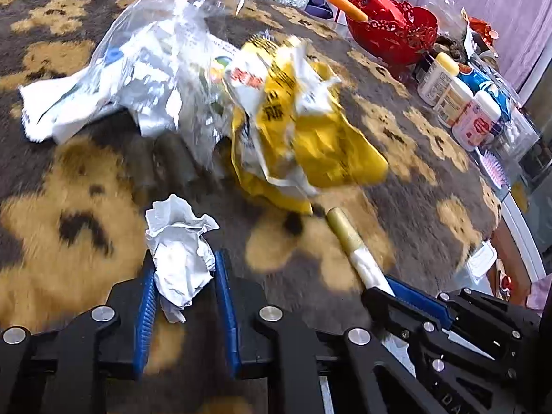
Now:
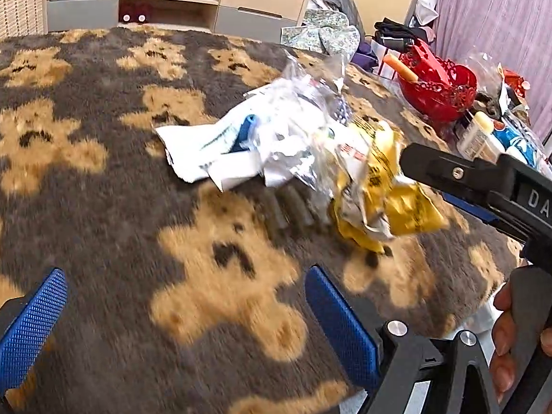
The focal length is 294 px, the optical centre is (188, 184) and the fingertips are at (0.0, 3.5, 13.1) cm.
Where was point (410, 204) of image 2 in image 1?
[329, 142]
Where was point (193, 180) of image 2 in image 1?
[44, 137]
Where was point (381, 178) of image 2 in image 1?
[282, 107]
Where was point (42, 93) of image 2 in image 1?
out of view
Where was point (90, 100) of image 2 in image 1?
out of view
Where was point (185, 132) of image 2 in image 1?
[51, 84]
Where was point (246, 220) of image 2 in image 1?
[108, 181]
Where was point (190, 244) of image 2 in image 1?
[34, 217]
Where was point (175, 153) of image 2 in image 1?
[32, 110]
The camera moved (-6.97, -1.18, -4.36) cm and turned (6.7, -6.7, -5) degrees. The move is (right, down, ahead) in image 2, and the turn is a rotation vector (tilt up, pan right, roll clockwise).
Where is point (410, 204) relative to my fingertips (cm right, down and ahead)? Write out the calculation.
In image 1: (329, 142)
Lens distortion: too large to triangulate
Depth ≈ 15.2 cm
Right of the camera ≈ 14.6 cm
Down from the camera ≈ 1.3 cm
Offset = (right, down, depth) - fingertips = (14.6, 1.3, 15.2) - (0.0, 3.5, 13.1) = (14.6, -2.2, 2.1) cm
Between the fingers? no
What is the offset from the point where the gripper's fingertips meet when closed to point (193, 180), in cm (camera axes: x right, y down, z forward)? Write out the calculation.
In image 1: (44, 137)
Lens distortion: too large to triangulate
Depth ≈ 22.1 cm
Right of the camera = (x - centre x) · depth / focal length = (193 - 188) · 22.1 / 294 = 0.4 cm
Down from the camera = (y - centre y) · depth / focal length = (180 - 184) · 22.1 / 294 = -0.3 cm
Offset = (right, down, depth) - fingertips = (0.4, -0.3, 22.1) - (0.0, 3.5, 13.1) = (0.4, -3.8, 9.0) cm
Between the fingers? no
